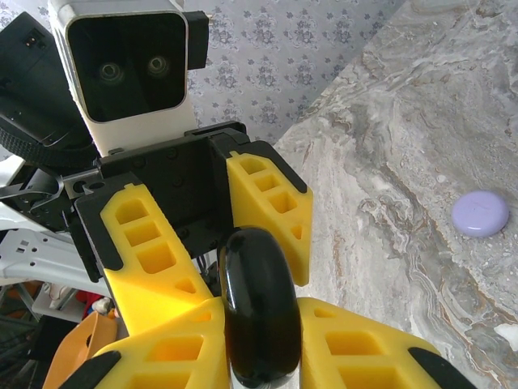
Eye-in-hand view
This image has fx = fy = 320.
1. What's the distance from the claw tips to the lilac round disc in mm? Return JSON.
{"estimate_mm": 313}
